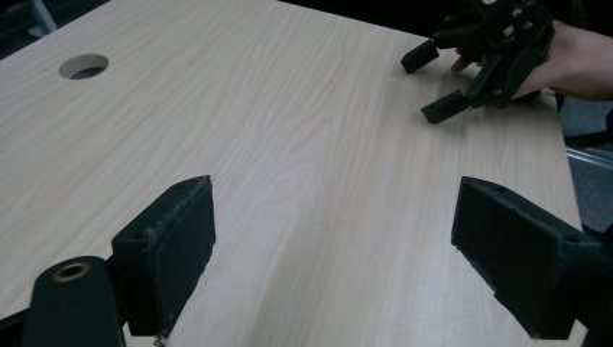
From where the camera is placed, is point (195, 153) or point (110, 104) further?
point (110, 104)

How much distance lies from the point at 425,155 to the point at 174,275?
0.907ft

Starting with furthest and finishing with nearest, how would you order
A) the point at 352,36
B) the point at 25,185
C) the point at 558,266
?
the point at 352,36
the point at 25,185
the point at 558,266

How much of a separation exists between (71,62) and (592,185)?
5.320ft

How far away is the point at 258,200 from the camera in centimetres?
25.7

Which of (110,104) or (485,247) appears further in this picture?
(110,104)

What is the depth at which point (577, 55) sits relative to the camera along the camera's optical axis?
283 millimetres

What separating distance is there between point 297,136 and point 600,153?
5.244 feet

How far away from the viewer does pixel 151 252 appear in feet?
0.207

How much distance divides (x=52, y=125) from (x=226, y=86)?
0.167 metres

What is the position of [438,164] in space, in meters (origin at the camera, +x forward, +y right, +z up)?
(0.298, 0.125, 0.009)

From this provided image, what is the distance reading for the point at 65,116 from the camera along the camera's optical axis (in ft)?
0.984

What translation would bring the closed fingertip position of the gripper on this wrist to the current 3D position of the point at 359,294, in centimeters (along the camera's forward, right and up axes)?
(10.5, 2.7, -7.7)

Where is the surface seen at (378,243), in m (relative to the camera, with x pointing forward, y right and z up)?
(0.243, 0.055, -0.054)

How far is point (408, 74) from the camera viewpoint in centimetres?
38.2

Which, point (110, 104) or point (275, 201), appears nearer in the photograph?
point (275, 201)

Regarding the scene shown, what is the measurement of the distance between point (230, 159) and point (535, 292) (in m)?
0.246

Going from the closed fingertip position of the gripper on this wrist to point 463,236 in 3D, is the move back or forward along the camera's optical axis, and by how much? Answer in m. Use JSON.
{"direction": "back", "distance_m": 0.022}

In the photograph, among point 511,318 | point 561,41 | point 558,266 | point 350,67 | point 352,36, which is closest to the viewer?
point 558,266

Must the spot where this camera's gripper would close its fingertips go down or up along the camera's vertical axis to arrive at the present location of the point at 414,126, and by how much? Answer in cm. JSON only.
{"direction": "up", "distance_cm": 5.7}

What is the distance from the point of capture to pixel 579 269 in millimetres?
63

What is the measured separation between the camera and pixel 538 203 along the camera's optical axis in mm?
276

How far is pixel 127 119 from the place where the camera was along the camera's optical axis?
0.303m

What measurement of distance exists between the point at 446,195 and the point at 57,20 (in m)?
2.099

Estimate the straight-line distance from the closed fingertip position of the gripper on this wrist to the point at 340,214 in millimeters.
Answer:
145

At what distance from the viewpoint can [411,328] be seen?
0.207 meters

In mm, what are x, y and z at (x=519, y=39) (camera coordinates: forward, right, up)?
(279, 191, 120)
